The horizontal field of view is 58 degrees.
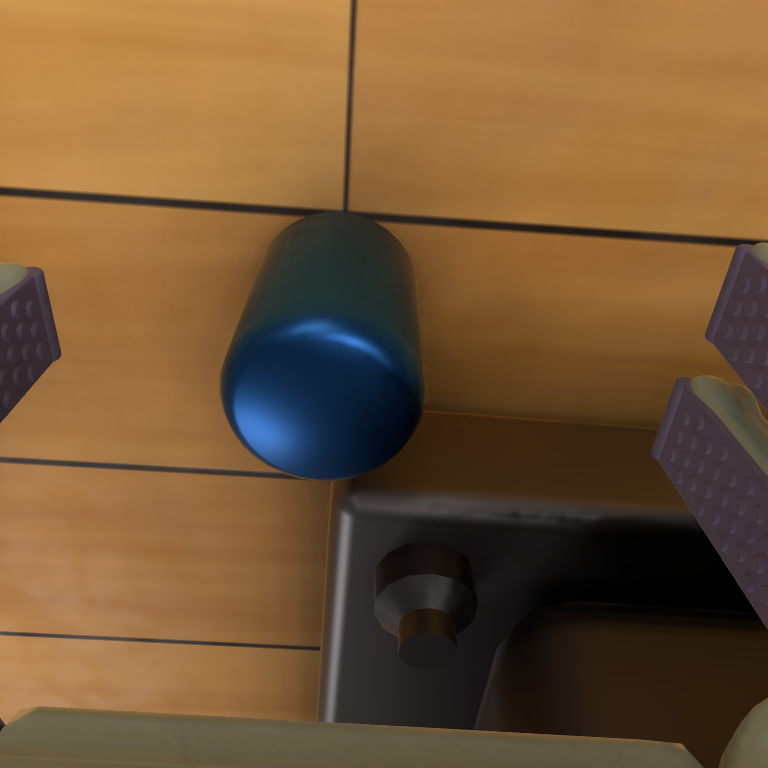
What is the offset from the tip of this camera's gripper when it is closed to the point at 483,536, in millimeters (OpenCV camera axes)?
(30, 54, 71)

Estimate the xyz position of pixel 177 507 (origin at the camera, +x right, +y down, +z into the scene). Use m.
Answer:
(-0.078, 0.047, 0.264)

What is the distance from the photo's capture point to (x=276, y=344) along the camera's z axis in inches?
5.84

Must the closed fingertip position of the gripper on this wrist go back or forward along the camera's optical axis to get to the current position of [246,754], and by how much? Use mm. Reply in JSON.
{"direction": "back", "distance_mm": 88}

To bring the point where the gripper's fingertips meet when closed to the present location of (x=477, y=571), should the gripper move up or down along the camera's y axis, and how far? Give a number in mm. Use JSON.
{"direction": "down", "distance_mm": 66}

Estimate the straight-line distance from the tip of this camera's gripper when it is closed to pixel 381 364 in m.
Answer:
0.02

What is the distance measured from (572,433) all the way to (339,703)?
0.13 metres

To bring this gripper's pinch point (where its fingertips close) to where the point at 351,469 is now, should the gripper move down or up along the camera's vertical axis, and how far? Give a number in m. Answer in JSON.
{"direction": "down", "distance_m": 0.030}

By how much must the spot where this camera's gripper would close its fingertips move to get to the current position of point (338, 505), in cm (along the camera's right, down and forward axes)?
(-1.2, 4.4, 6.9)

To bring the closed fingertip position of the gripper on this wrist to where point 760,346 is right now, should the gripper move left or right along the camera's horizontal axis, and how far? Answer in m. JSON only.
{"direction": "right", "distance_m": 0.061}

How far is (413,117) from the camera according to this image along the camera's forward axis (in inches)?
7.30

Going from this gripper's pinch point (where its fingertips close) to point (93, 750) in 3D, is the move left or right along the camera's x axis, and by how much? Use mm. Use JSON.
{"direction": "left", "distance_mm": 16}

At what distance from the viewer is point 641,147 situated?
0.19 m

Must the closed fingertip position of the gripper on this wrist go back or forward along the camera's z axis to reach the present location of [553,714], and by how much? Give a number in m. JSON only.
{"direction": "forward", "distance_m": 0.042}

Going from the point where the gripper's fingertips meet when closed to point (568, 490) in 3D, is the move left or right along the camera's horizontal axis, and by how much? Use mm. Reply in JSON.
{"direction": "right", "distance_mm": 55}

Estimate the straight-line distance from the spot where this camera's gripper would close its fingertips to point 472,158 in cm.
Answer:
8.5

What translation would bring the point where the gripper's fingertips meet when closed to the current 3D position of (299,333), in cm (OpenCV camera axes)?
(-1.7, -0.1, 1.7)

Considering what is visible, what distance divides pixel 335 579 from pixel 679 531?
0.10m

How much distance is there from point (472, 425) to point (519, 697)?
0.269ft

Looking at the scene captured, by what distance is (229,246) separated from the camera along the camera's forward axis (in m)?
0.21
